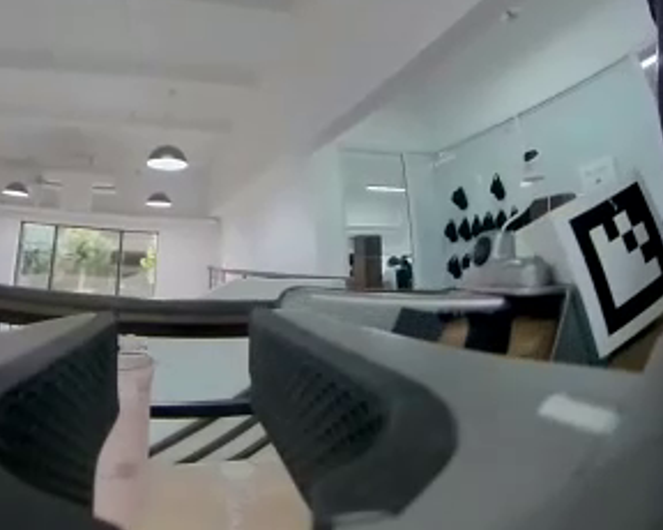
Q1. How far from the spot at (461, 33) is the spot at (242, 42)?
Options: 3.00 meters | 4.47 meters
A1. 3.00 meters

Q2. How much larger is the depth of the spot at (433, 284) than that of the spot at (337, 95)?
Options: 1.19 meters | 3.40 meters | 2.01 meters
A2. 2.01 meters

Q3. Give me the direct distance from the spot at (433, 284) to the spot at (173, 77).
Options: 4.38 meters | 2.77 meters
A3. 4.38 meters

